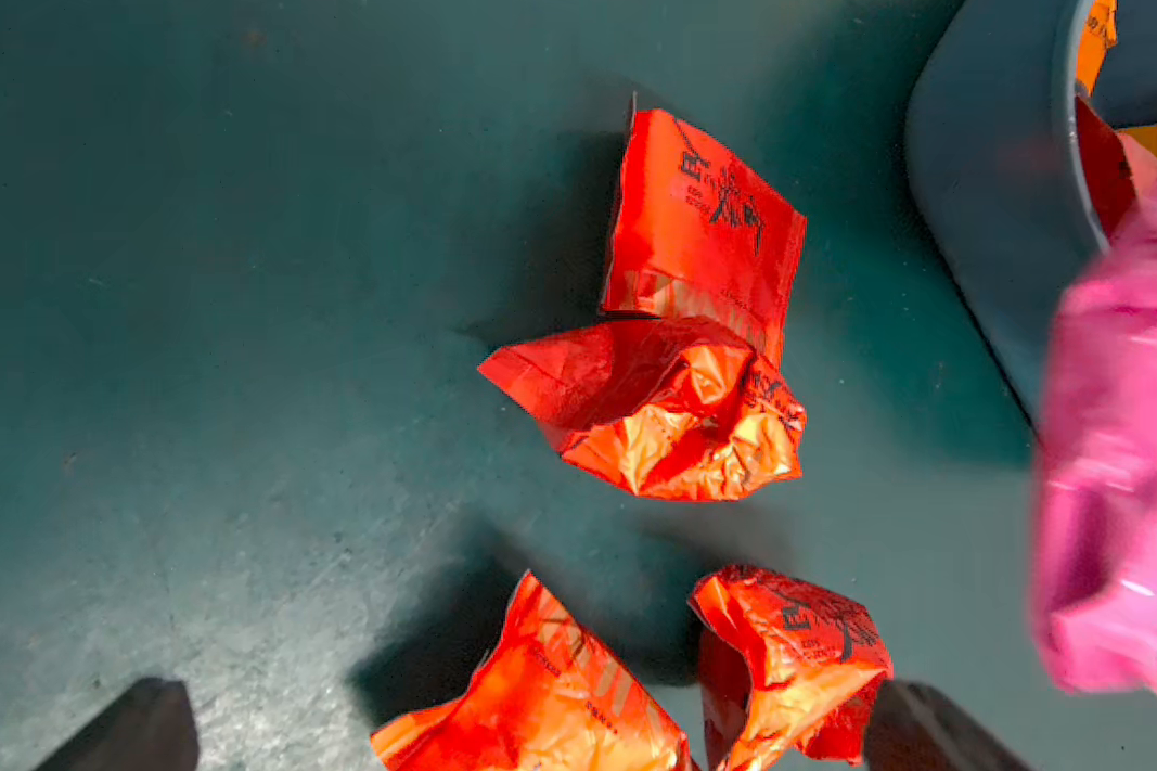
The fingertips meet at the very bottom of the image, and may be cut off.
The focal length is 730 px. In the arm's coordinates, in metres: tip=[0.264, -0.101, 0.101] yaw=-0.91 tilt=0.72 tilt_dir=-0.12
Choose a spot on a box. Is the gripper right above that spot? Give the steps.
Box: at (980, 156)
Where the gripper would land: (332, 552)
Error right in the image ~ 0.210 m
Error up in the image ~ 0.106 m
Image right, in the arm's axes = (cos(yaw), sin(yaw)) = (cos(-0.91), sin(-0.91)) = (0.614, -0.790)
Image up, in the arm's axes = (-sin(yaw), cos(yaw)) = (0.790, 0.614)
Move = error right * image right + error up * image up = 0.210 * (0.614, -0.790) + 0.106 * (0.790, 0.614) = (0.213, -0.101) m
Goal = tip + move = (0.264, -0.101) + (0.213, -0.101) = (0.477, -0.202) m
Distance to move = sqrt(0.213**2 + (-0.101)**2) = 0.236 m
Lined up (within 0.02 m)? 0.236 >= 0.02, so no
